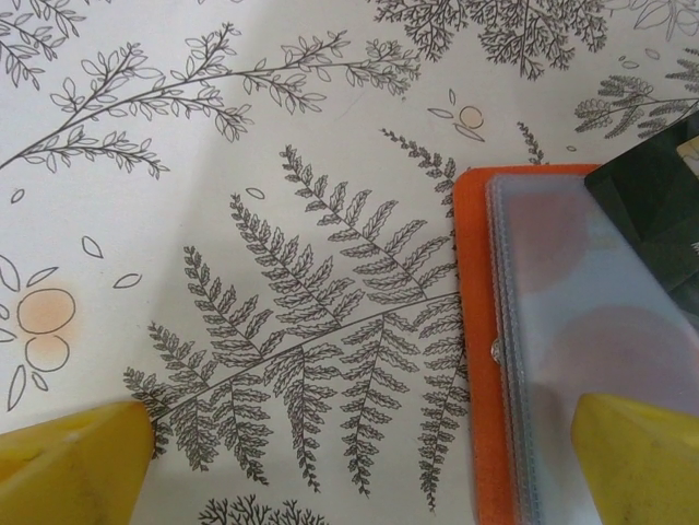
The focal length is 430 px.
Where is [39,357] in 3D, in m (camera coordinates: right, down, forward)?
(-0.075, 0.022, 0.100)

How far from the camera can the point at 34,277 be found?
10.3 centimetres

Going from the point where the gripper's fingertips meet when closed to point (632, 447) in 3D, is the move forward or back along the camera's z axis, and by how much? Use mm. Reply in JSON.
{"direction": "back", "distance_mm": 19}

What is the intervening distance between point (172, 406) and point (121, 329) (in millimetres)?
23

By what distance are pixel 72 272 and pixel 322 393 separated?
0.227 ft

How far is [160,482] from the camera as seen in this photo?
0.329 feet

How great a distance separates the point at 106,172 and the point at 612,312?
13.9cm

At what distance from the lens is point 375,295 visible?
115mm

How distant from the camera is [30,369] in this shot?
0.327 feet

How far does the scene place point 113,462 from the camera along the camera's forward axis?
0.267ft

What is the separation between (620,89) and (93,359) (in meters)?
0.175

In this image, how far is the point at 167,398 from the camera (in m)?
0.103

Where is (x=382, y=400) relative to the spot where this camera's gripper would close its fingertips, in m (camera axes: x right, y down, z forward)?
(0.006, 0.002, 0.018)

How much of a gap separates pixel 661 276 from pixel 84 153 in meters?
0.157

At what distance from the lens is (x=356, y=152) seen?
4.75 inches

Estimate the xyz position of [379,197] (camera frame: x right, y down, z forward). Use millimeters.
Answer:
(7, -18, 120)

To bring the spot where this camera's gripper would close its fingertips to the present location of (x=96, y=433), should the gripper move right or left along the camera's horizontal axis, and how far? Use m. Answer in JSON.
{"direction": "left", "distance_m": 0.049}

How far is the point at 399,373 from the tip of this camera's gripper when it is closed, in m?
0.023

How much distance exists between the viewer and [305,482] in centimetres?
10.5

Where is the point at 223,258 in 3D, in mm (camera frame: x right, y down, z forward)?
(-34, -1, 111)

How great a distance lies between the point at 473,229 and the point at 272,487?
0.085m

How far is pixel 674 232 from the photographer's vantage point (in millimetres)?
108
